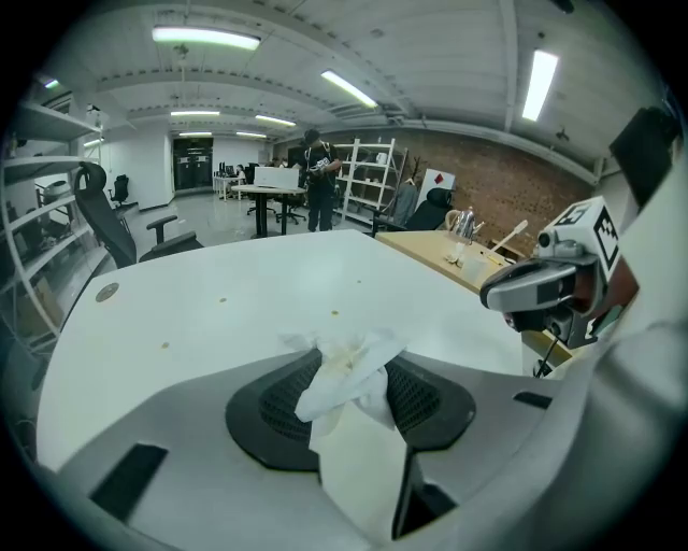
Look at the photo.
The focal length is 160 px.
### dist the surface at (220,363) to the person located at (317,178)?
About 220.4 cm.

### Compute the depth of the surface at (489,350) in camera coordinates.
About 19.3 cm.

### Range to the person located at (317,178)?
About 187.4 cm.

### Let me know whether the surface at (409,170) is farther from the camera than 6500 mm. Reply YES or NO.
NO.

